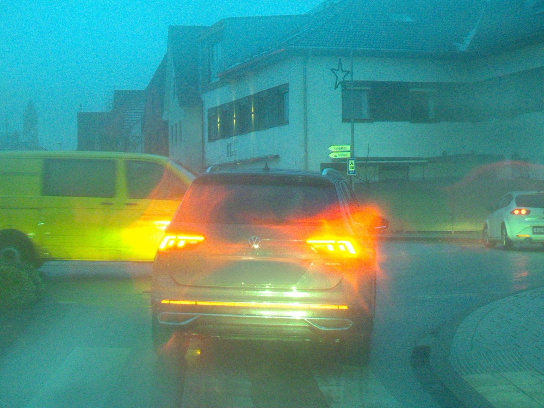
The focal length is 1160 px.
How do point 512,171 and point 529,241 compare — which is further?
point 512,171

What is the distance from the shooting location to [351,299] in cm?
881

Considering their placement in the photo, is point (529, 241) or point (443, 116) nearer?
point (529, 241)

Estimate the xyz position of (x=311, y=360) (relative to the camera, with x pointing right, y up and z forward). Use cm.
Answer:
(30, -117, 881)

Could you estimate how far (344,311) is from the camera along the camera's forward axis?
8.83 meters

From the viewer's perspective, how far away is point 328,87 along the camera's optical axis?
157ft

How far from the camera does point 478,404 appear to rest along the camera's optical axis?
27.0ft

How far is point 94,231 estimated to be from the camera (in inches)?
693

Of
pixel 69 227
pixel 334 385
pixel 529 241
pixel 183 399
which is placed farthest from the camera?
pixel 529 241

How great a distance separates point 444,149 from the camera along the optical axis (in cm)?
4952

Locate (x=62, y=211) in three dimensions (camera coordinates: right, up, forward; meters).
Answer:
(-3.16, -0.12, 17.58)

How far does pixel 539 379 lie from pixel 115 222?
31.8 ft

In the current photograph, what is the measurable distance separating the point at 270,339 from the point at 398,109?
40.7m

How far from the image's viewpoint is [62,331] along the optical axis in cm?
1184

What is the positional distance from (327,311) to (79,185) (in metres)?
9.48

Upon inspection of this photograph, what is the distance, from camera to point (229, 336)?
349 inches

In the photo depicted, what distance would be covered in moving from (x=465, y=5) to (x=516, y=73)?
853cm

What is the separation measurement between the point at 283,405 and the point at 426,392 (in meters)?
1.16

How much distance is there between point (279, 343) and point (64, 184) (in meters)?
9.39

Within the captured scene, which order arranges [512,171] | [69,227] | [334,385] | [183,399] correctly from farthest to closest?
[512,171]
[69,227]
[334,385]
[183,399]

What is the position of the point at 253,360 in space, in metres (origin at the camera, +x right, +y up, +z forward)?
(-0.14, -1.18, 8.85)

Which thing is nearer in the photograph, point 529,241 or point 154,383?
point 154,383

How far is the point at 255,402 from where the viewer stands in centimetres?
844
